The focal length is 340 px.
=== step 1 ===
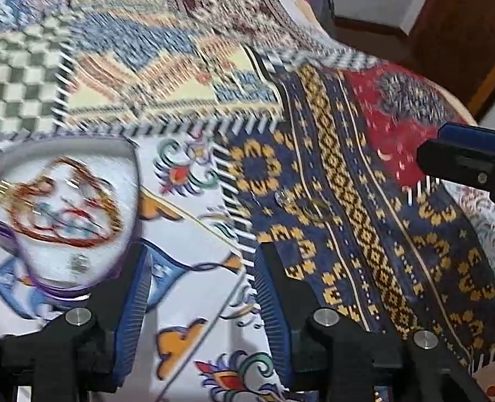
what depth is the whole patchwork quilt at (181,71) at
Somewhere near 0.254 m.
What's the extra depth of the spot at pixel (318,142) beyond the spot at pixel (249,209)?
Depth difference is 0.047 m.
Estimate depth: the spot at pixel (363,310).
It's about 0.210 m away.
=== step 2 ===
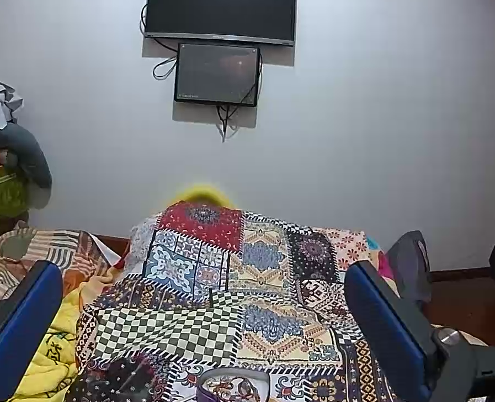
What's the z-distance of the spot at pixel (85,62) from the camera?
Around 1.519 m.
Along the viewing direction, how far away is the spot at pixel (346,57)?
Somewhere near 1.587 m.
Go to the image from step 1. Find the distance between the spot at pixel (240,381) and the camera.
Around 0.163 m.
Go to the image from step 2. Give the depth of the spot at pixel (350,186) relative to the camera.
Its depth is about 1.774 m.
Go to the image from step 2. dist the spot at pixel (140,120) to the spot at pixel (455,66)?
approx 1.837 m
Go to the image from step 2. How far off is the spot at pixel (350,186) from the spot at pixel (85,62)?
About 1.563 m apart.
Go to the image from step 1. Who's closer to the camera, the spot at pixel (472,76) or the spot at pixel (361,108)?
Should be the spot at pixel (361,108).
